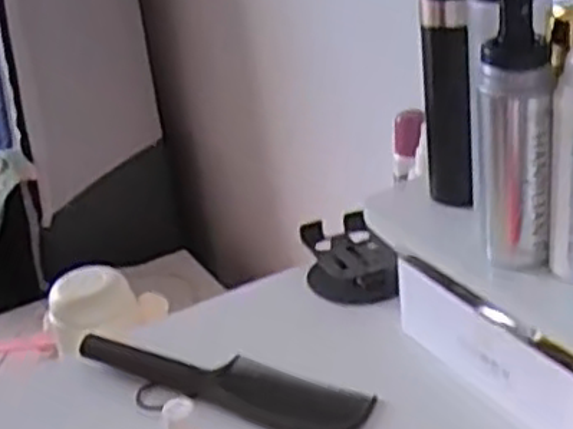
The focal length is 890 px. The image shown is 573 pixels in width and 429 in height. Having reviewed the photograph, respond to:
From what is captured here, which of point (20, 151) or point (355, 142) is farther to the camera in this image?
point (20, 151)

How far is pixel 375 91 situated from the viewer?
3.110ft

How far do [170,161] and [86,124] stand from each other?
0.432 feet

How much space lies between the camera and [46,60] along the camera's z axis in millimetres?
1153

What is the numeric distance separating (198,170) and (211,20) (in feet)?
0.776

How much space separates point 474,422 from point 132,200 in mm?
824

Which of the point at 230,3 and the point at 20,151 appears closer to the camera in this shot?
the point at 230,3

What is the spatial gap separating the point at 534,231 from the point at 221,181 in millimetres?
714

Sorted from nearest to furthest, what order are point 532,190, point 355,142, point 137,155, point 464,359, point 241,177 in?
point 532,190 < point 464,359 < point 355,142 < point 241,177 < point 137,155

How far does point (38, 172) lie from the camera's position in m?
1.180

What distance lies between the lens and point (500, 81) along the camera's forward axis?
43.5 cm

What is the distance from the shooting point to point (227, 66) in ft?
3.428

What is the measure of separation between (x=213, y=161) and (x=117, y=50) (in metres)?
0.215

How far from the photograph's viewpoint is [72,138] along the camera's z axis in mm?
1200

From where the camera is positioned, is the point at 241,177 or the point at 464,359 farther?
the point at 241,177

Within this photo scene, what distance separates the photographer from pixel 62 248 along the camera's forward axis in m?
1.232

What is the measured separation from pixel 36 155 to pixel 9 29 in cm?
16.5

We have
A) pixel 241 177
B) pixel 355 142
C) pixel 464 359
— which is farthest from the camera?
pixel 241 177

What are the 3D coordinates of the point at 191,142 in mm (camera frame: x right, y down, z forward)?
(-127, -96, 1198)

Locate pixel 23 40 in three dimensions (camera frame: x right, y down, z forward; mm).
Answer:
(-332, -219, 1131)

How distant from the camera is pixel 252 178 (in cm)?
109.5

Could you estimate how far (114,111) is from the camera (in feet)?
4.026

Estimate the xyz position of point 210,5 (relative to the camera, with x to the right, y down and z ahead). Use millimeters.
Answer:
(-87, -241, 1027)
